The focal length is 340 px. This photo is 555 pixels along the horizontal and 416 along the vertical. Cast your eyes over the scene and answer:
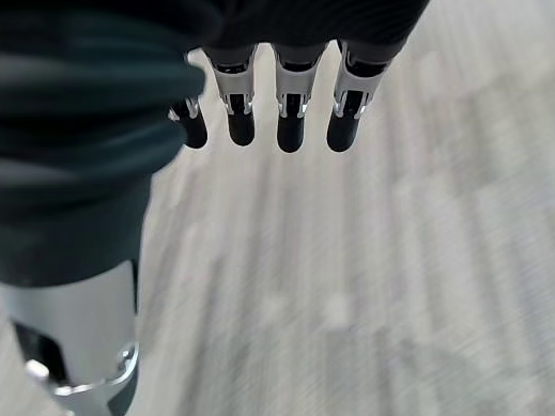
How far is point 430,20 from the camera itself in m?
0.765

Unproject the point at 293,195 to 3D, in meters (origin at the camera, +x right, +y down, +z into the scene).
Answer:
(0.029, -0.024, 0.620)

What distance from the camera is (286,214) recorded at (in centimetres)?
60.2

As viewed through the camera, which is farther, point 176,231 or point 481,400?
point 176,231

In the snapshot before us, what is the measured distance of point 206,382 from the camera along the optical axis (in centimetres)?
48.4

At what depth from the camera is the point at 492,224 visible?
1.704 feet

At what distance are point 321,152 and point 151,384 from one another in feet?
1.616

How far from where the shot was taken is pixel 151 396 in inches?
19.26

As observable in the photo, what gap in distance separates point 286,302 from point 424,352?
200 millimetres

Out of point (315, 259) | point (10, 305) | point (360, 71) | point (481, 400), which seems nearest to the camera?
point (10, 305)

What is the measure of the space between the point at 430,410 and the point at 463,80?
0.573 meters

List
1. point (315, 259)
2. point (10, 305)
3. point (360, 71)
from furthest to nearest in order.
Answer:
point (315, 259), point (360, 71), point (10, 305)

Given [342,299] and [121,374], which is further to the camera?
[342,299]

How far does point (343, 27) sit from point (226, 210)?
581 millimetres

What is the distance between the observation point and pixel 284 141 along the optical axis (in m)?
0.181

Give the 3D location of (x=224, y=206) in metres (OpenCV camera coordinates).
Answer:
(-0.103, -0.003, 0.641)

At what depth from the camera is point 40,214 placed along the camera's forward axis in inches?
1.70

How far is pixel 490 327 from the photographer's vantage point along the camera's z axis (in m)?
0.453

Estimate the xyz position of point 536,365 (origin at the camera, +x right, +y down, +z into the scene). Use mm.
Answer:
(321, 195, 423)

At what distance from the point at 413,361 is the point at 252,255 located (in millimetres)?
284

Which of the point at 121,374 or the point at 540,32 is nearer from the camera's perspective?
the point at 121,374

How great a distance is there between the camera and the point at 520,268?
1.579ft

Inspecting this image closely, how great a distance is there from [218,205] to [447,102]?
46.8 centimetres
